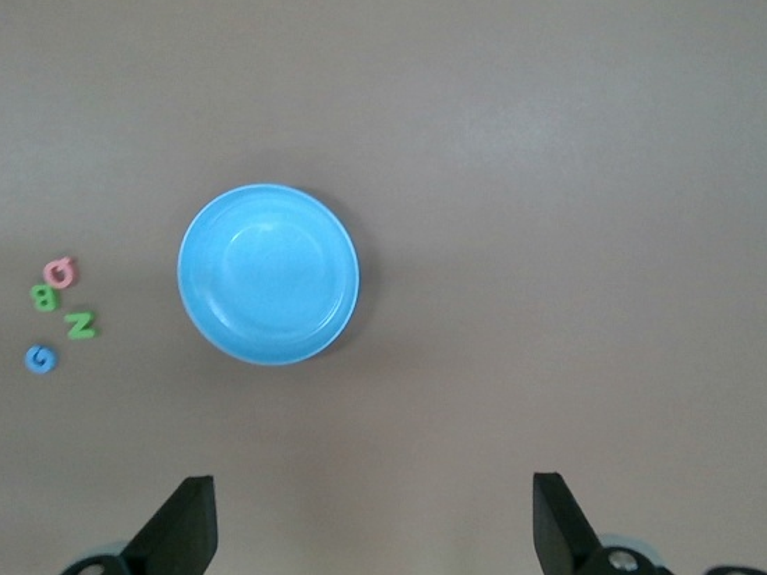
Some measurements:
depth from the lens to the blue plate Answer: 60.4 cm.
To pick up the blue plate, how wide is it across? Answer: 20.1 cm.
